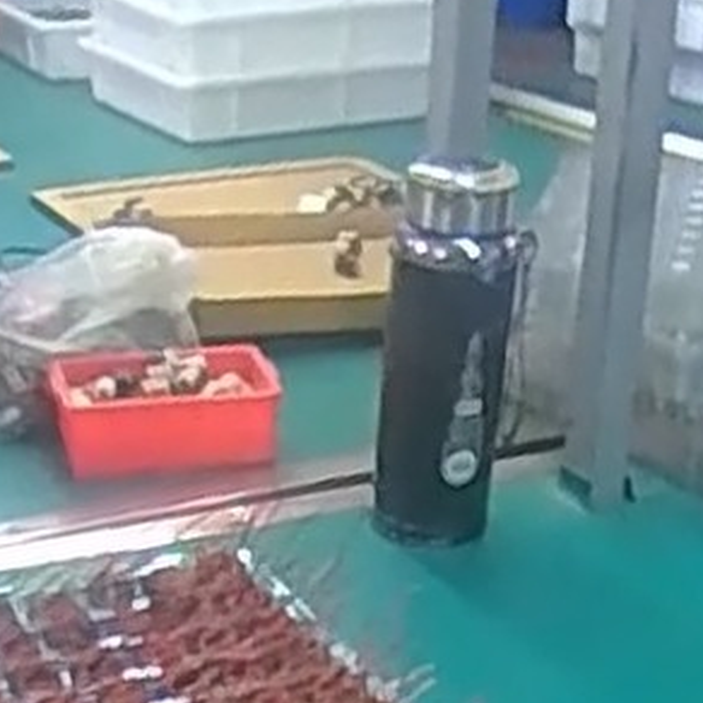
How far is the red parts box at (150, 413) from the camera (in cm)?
112.9
